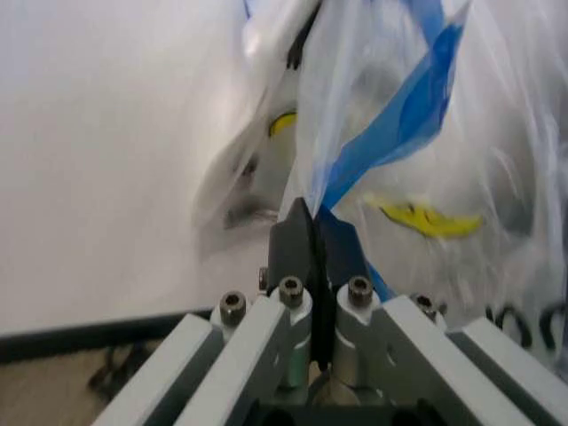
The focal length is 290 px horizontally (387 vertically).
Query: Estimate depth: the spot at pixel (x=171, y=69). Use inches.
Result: 13.7
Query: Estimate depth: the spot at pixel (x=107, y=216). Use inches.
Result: 16.3
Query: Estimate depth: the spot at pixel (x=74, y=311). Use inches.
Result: 18.8
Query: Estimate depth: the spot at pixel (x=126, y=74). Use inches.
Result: 13.2
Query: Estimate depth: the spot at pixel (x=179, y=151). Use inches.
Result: 15.8
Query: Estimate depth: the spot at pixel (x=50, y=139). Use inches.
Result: 13.5
